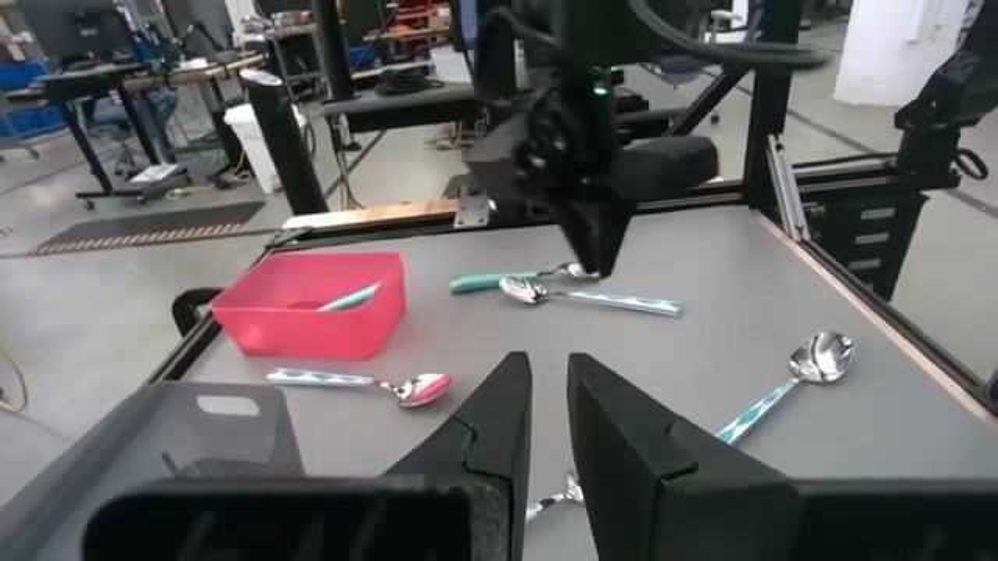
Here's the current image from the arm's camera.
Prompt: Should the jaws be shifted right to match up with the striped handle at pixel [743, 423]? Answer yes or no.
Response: Yes

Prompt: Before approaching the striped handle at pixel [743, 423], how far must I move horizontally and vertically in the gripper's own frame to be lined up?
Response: 17.4 cm to the right, 17.7 cm down

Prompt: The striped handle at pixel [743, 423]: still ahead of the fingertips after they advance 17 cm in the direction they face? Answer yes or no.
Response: Yes

